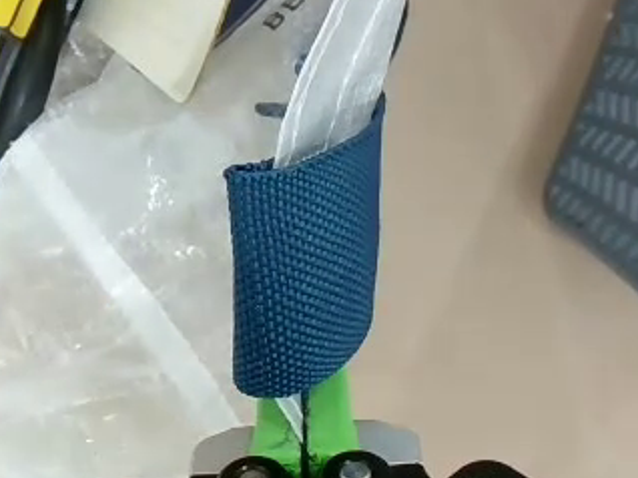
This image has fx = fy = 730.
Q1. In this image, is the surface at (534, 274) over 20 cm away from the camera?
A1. yes

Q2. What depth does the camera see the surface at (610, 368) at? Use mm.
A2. 370 mm

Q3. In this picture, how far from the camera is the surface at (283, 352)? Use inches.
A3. 5 in

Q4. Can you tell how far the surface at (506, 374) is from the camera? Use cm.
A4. 36 cm

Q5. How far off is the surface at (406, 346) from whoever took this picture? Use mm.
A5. 347 mm

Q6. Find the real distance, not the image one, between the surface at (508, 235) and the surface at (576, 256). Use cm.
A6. 4 cm

